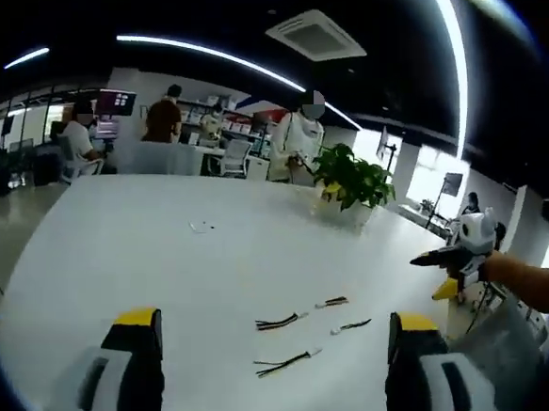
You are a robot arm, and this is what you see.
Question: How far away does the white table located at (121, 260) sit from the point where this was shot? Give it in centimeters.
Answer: Estimated at 26.8 centimeters.

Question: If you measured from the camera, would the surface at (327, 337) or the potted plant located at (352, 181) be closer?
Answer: Closer: the surface at (327, 337)

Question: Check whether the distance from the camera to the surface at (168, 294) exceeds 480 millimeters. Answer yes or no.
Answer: no

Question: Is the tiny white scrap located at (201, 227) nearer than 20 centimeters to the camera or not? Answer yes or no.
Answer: no

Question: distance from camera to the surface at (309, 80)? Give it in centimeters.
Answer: Looks like 369.3 centimeters.

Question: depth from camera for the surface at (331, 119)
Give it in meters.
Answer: Roughly 5.369 meters.

